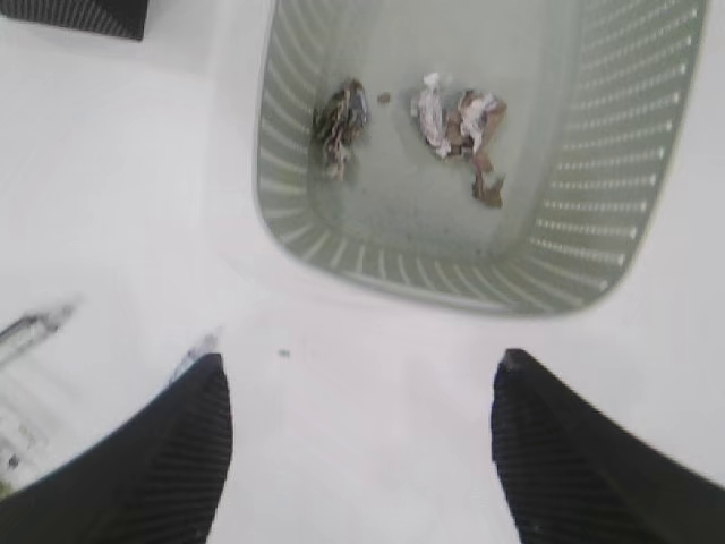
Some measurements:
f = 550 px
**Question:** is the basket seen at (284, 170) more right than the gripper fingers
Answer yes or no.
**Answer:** no

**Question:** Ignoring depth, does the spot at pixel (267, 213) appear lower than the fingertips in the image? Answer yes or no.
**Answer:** no

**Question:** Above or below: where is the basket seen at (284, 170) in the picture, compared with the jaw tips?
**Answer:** above

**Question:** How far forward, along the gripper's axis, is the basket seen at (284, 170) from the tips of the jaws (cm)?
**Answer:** 13.9 cm

